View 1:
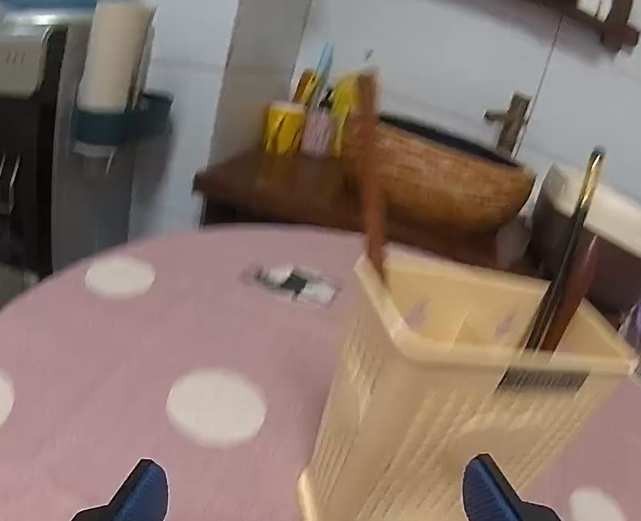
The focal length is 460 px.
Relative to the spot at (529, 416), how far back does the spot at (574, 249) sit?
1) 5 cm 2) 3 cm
1
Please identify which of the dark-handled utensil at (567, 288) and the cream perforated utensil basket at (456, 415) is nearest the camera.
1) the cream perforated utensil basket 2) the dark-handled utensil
1
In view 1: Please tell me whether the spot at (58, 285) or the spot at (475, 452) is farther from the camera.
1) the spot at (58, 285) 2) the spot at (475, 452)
1
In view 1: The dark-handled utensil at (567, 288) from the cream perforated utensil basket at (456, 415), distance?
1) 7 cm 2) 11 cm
2
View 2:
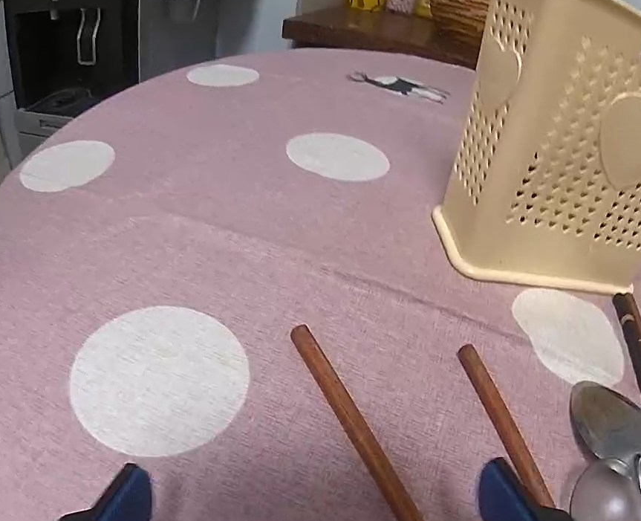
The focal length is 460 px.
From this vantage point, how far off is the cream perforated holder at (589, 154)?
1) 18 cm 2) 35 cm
1
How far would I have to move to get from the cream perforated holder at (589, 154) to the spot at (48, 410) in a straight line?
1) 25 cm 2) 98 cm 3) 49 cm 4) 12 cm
1
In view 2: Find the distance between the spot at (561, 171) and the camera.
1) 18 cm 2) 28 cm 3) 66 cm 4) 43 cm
1
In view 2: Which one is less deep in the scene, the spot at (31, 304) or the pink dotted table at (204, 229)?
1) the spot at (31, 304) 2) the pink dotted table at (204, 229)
1
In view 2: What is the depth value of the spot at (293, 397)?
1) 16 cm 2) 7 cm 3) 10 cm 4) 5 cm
1
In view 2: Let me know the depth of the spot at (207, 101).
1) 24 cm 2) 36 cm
2
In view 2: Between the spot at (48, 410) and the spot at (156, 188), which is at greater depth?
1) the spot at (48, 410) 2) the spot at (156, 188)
2
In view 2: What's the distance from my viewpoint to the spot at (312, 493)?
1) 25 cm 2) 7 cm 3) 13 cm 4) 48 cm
3
